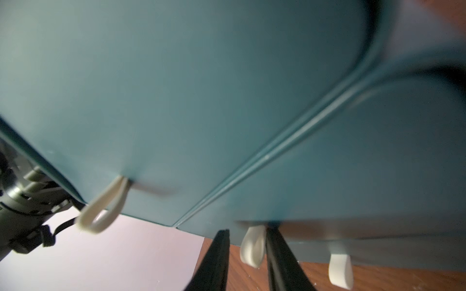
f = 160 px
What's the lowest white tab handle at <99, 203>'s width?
1.1 centimeters
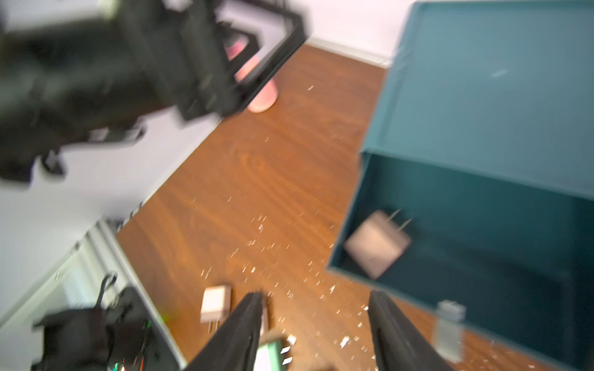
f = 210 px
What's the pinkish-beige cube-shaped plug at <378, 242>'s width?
5.0 centimeters
